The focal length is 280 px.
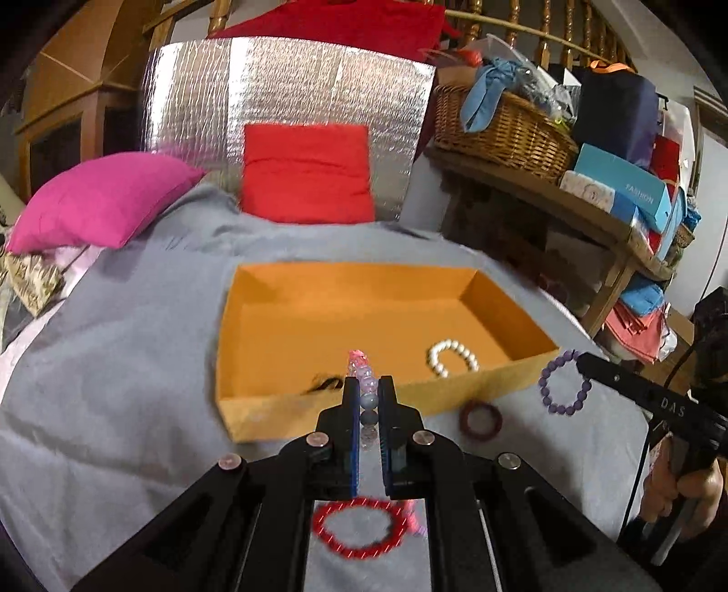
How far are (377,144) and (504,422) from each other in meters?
0.948

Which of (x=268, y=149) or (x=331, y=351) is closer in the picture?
(x=331, y=351)

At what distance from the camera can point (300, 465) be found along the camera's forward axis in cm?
6.3

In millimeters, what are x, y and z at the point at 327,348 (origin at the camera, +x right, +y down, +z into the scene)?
(-41, 40, 314)

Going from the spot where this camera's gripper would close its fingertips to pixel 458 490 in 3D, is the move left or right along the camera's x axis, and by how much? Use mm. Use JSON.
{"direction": "right", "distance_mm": 22}

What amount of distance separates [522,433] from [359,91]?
3.350 ft

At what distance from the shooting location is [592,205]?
15.84 inches

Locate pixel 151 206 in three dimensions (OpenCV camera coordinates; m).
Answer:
(-0.356, -0.177, 0.344)

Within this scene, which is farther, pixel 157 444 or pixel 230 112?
pixel 230 112

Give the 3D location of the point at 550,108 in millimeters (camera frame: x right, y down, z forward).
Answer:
(490, -536, 456)

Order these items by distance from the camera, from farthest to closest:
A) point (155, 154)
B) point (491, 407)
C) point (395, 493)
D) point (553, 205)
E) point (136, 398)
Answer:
point (553, 205), point (155, 154), point (491, 407), point (136, 398), point (395, 493)

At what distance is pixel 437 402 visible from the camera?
0.242 metres

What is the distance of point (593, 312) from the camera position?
56.7cm

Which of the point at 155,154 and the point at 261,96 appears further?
the point at 261,96

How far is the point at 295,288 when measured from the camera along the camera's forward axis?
35.7cm

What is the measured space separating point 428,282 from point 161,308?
0.392 meters

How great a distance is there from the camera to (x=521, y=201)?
2.968 feet

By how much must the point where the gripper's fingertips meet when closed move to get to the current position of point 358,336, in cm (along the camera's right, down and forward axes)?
(-0.6, -0.6, 20.8)

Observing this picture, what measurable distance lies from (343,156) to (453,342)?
2.316 ft

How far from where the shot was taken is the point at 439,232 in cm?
120.0

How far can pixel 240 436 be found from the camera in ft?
0.644

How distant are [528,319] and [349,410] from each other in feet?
1.098

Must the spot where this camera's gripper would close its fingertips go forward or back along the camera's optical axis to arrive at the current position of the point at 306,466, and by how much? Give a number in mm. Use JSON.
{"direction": "back", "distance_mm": 67}

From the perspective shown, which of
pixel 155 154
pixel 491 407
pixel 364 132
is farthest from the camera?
pixel 364 132

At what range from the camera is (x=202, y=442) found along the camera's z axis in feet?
0.633

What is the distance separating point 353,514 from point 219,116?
1020 mm

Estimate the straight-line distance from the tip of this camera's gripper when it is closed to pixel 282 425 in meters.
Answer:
0.107
